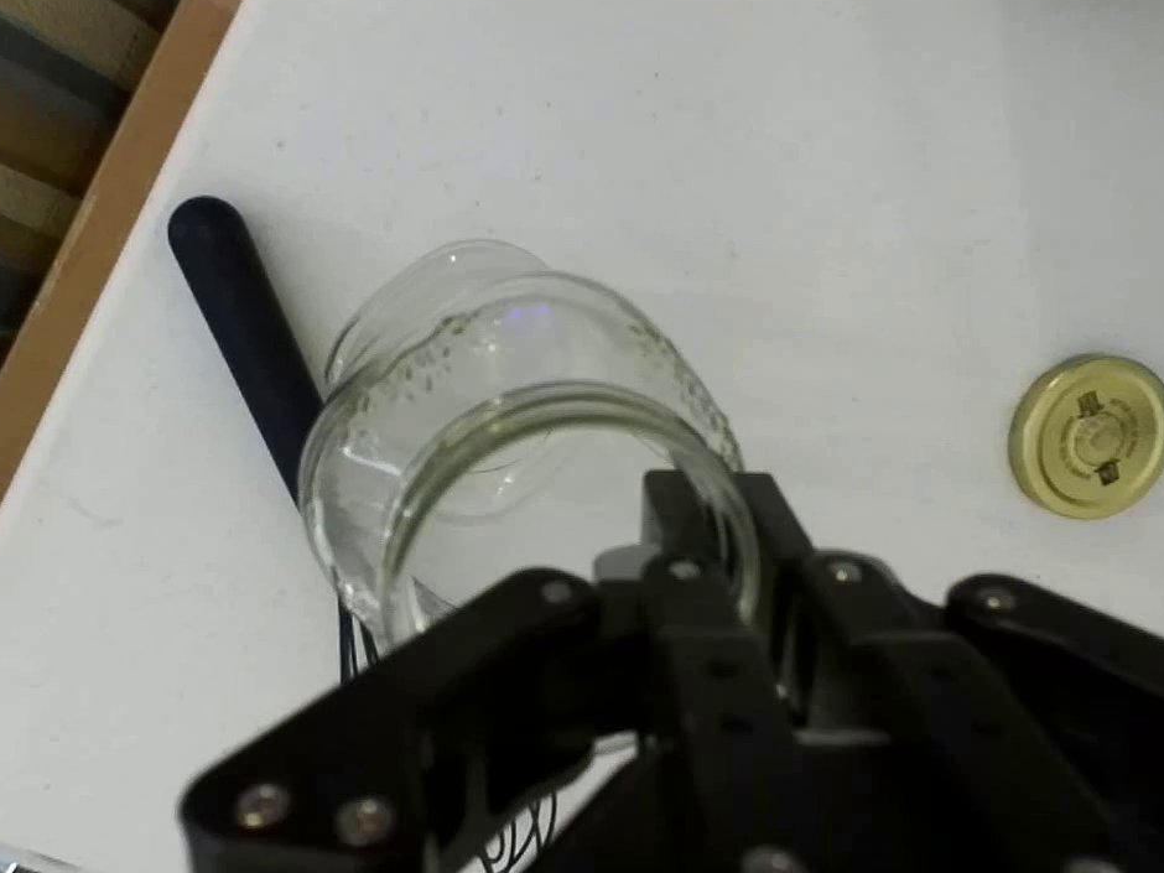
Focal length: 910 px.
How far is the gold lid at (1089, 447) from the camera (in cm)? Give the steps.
True span: about 6.5 cm
Opposite edges: (1082, 520), (1098, 354)
Apparent span = sqrt((1098 - 1082)^2 + (520 - 354)^2) = 167 px
Distance = focal length * true span / apparent span = 910 * 6.5 / 167 = 35.4 cm
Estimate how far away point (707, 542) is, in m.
0.138
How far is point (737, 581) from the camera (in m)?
0.154
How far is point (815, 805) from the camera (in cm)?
7.6
